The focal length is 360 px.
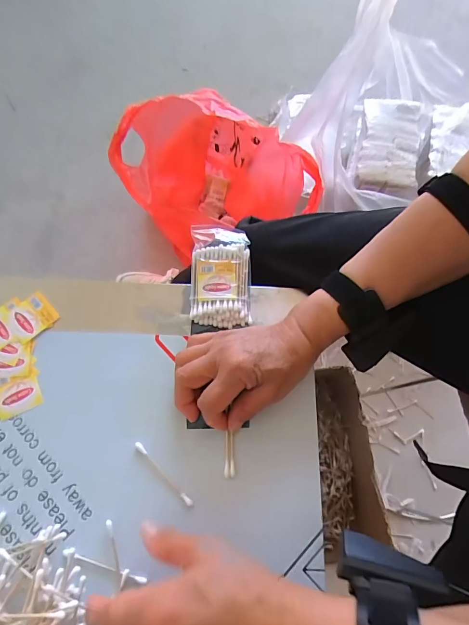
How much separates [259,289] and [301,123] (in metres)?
0.45

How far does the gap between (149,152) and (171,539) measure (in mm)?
759

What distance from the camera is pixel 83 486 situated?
0.32 metres

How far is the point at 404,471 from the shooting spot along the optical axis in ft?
2.47

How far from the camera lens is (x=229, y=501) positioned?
320 mm

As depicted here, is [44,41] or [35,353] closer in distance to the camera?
[35,353]

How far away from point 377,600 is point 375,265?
0.782ft

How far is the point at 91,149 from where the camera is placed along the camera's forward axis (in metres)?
0.97

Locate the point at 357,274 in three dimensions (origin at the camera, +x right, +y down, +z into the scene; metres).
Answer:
(0.107, -0.033, 0.317)

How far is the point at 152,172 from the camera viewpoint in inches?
32.27

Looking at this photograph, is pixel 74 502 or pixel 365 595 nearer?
pixel 365 595

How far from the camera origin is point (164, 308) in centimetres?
37.9

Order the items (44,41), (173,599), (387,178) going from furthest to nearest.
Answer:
(44,41)
(387,178)
(173,599)

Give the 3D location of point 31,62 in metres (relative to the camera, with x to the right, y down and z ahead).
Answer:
(-0.613, -0.756, 1.097)

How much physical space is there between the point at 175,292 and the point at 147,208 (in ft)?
1.46

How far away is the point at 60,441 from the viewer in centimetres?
33.5

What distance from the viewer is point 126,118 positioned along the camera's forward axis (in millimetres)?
746

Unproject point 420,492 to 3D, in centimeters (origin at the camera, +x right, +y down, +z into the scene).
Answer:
(37.5, 36.4, 73.2)

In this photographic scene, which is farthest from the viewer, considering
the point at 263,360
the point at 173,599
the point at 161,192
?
the point at 161,192

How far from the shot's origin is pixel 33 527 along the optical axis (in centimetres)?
30.9

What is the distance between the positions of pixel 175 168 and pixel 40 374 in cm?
65.7

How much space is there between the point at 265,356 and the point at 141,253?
690 mm
